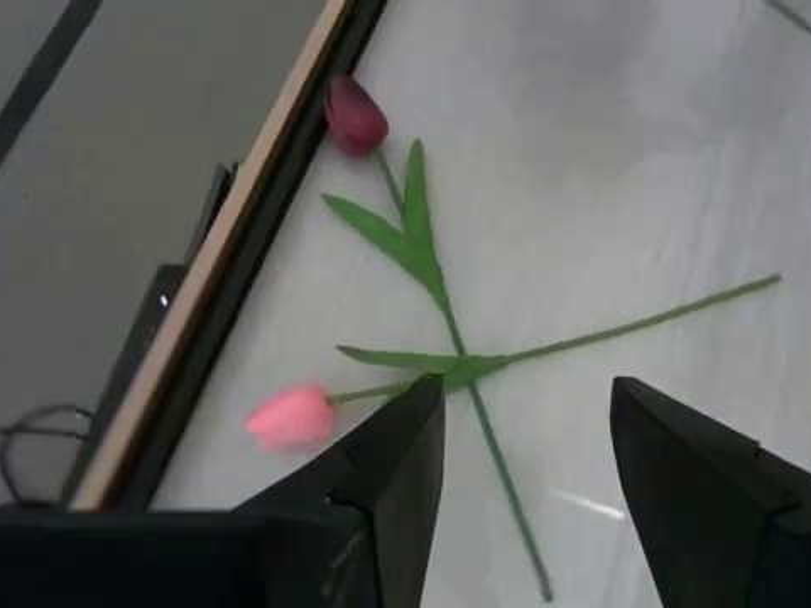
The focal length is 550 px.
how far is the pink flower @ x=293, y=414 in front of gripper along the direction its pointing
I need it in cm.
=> about 16.4 centimetres
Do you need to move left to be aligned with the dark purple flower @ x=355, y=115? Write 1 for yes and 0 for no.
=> 1
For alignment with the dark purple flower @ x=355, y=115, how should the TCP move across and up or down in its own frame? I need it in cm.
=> left by 9.1 centimetres, up by 5.3 centimetres
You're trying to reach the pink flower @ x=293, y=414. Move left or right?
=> left
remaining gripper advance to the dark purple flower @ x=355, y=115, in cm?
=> about 26.1 centimetres
